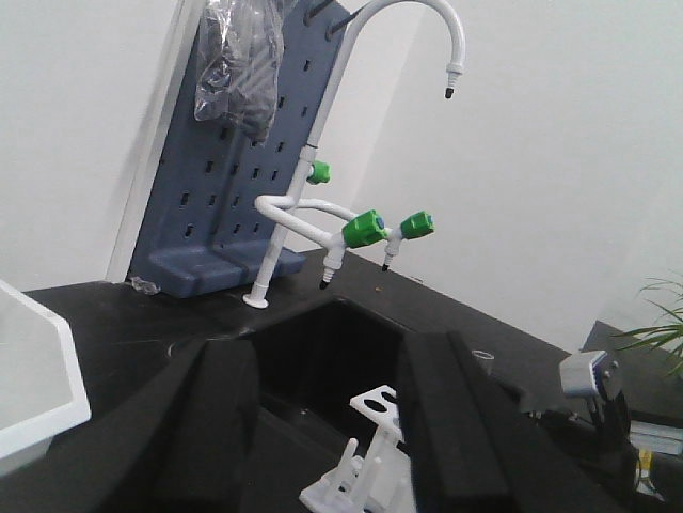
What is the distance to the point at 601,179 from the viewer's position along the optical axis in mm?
1273

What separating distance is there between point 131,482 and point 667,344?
173.3 cm

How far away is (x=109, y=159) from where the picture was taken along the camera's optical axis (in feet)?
2.278

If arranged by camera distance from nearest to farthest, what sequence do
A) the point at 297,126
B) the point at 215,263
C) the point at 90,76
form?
the point at 90,76 < the point at 215,263 < the point at 297,126

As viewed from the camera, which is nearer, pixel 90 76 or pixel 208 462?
pixel 208 462

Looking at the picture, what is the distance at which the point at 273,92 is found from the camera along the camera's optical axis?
0.804m

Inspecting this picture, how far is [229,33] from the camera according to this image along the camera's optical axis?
0.699 m

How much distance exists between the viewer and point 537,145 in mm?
1316

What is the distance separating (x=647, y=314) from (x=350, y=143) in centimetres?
97.8

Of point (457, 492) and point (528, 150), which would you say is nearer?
point (457, 492)

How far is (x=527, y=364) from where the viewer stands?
112.4cm

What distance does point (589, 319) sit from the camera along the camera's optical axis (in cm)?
130.8

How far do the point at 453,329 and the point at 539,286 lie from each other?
30.5 cm

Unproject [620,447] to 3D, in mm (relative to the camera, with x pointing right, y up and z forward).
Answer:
(225, -163, 410)

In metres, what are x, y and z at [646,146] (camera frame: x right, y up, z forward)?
(0.739, 0.209, 1.237)

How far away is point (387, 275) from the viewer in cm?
142.6

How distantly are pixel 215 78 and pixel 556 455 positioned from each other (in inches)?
26.76

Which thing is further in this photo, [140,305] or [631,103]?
[631,103]

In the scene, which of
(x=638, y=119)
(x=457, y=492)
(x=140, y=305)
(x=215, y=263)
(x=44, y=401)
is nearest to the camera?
(x=457, y=492)

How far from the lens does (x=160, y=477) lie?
7.5 centimetres

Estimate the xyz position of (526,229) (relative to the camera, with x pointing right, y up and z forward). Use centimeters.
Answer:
(50.1, 1.7, 134.5)

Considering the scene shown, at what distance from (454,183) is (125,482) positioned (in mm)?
1397

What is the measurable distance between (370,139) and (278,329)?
75.2 cm
